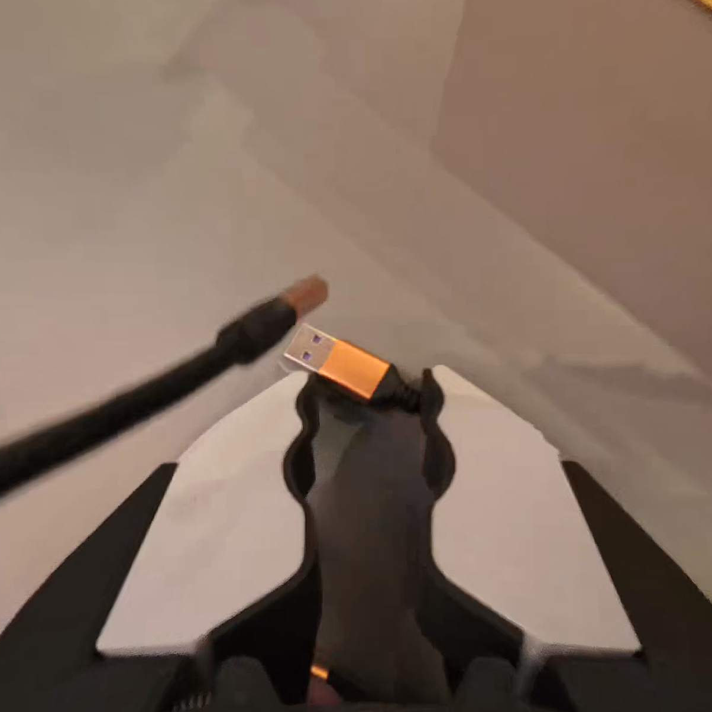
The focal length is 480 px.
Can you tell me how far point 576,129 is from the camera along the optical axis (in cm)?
15.6

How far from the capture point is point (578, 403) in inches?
5.53

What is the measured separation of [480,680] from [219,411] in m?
0.11

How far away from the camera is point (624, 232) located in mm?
149

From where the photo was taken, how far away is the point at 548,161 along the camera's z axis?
6.10 inches

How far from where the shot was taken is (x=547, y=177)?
0.506 ft

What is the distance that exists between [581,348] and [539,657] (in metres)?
0.11

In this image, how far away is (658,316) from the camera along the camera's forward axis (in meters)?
0.14

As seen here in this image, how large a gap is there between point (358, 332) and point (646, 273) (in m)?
0.09

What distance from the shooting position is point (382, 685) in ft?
0.42

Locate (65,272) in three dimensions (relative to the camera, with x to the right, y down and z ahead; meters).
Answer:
(-0.092, -0.025, 0.158)

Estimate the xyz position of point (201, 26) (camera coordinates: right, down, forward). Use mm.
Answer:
(-49, -104, 170)

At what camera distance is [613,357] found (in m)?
0.14

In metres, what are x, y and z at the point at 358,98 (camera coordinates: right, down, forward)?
(0.001, -0.080, 0.163)

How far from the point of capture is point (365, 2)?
168mm
